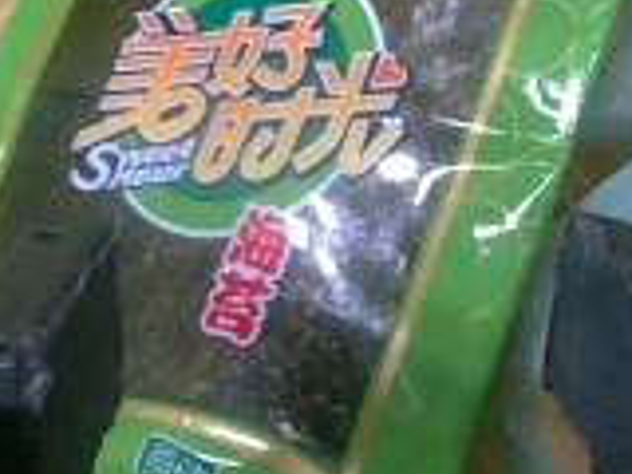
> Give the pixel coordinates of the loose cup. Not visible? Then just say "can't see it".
can't see it
> The green snack packet at (306,159) — depth in m? Not visible? Then just say "can't see it".
0.132m
